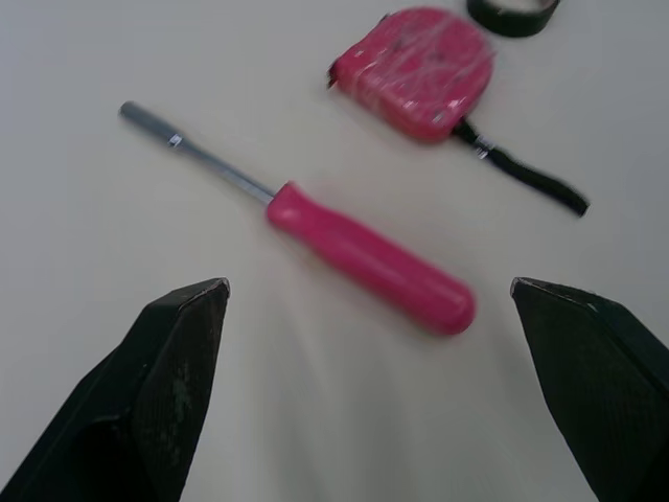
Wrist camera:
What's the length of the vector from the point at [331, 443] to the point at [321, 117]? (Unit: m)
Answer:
~0.136 m
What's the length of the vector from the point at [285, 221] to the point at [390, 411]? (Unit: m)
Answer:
~0.080 m
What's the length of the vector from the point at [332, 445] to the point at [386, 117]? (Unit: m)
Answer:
~0.136 m
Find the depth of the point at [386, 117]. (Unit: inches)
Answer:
I'd estimate 7.2 in.
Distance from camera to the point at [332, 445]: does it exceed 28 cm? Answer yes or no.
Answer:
No.
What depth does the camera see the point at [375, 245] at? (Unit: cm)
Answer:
Maybe 15.0 cm.
